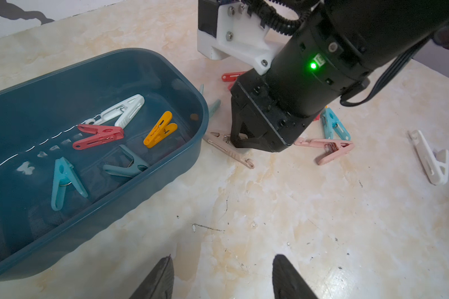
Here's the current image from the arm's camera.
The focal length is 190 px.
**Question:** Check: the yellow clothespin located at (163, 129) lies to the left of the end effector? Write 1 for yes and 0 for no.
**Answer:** 1

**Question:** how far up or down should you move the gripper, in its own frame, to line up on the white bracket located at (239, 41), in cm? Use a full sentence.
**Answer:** The up/down offset of the white bracket located at (239, 41) from the tool axis, in gripper coordinates, is 10.3 cm up.

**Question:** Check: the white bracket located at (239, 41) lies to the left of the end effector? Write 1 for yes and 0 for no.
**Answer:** 0

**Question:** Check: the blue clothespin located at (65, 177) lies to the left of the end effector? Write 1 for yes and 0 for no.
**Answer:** 1

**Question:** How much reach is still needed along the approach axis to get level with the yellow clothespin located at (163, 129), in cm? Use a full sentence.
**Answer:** In the gripper's forward direction, the gap from the tips to the yellow clothespin located at (163, 129) measures 16.5 cm.

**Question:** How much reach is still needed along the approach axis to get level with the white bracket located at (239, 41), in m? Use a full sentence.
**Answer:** Counting only the direction the gripper points, the white bracket located at (239, 41) is ahead of the jaw tips by 0.135 m.

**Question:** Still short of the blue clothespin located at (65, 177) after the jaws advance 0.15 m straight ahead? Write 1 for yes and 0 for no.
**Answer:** 0

